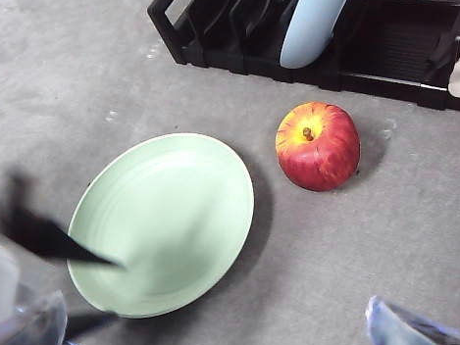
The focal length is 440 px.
> From the gripper's perspective, how far above or below its aim is the apple in m? Tell me briefly.
About 0.003 m up.
> Give the two-axis move, ignoring depth, that centers the gripper on the rack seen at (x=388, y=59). Give it in m. Tell me briefly.
Just 0.167 m right and 0.065 m up.
> Say whether the green plate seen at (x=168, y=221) is left of the gripper.
yes
> Could you estimate how far the apple is from the camera in m? Tell me briefly.
Looks like 0.351 m.
> How should I move, left or right, to get my gripper in line with the apple? Tell me briefly.
Right, no doubt.
> If the hand keeps moving straight where it points, how far until the fingertips are level with the rack in m? Tell me briefly.
0.351 m ahead.
